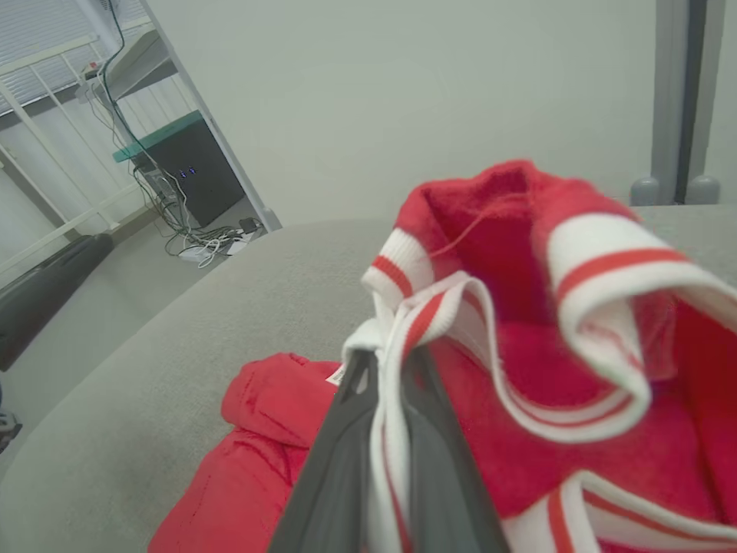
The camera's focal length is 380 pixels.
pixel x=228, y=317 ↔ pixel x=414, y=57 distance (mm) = 539
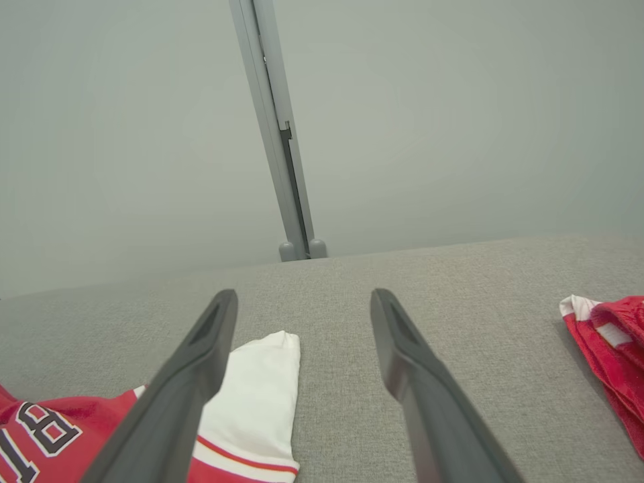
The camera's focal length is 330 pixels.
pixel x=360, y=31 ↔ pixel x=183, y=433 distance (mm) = 673
